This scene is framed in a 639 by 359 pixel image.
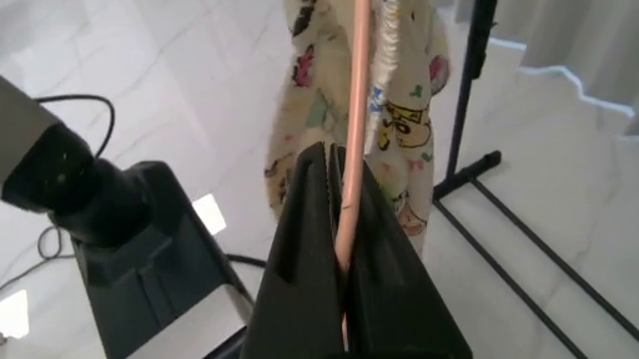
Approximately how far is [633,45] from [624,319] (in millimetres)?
774

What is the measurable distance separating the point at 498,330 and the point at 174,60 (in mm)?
1670

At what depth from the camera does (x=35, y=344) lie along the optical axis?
113.5 cm

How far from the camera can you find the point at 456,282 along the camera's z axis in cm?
112.0

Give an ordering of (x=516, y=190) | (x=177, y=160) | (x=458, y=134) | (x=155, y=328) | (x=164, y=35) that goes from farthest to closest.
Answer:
(x=164, y=35), (x=177, y=160), (x=516, y=190), (x=458, y=134), (x=155, y=328)

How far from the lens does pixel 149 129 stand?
5.220 feet

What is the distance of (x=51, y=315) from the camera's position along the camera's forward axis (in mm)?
1177

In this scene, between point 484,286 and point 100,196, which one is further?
point 484,286

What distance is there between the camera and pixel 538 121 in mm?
1381

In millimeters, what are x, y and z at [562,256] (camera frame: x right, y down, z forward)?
(655, 207, 1121)

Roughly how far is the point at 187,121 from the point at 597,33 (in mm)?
1451

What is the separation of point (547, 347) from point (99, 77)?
2.02m

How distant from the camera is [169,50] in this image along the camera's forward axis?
187.6 centimetres

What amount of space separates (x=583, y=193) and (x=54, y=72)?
7.569 ft

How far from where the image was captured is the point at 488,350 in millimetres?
1019

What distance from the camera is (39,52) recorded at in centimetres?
204.6

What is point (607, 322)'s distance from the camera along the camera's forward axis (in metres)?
1.01

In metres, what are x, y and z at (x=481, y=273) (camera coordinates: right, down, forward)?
(0.439, 0.257, 1.124)

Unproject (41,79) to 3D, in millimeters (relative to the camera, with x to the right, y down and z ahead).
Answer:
(-1405, -508, 1910)

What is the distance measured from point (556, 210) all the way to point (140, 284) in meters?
1.17

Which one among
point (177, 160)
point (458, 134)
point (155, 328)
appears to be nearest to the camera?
point (155, 328)

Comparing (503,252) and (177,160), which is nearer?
(503,252)

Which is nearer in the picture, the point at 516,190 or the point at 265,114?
the point at 516,190
